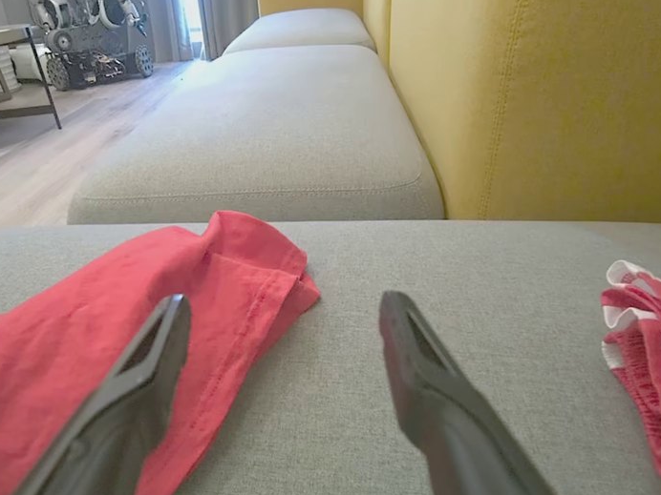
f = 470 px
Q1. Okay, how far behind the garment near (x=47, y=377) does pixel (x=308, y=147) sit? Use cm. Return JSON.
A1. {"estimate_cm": 50.7}

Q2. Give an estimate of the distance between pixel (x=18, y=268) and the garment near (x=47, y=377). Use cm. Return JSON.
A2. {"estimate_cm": 25.4}

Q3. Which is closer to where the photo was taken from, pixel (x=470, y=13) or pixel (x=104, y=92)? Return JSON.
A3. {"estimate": "pixel (x=470, y=13)"}

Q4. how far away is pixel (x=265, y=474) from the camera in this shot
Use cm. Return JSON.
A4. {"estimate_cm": 23.0}

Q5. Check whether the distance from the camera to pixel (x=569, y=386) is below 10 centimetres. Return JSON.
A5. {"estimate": false}

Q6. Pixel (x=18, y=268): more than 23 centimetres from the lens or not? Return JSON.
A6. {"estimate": true}

